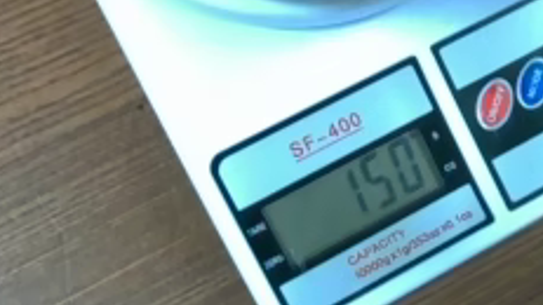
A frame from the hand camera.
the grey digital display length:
5 cm
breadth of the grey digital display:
2 cm
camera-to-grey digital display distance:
23 cm
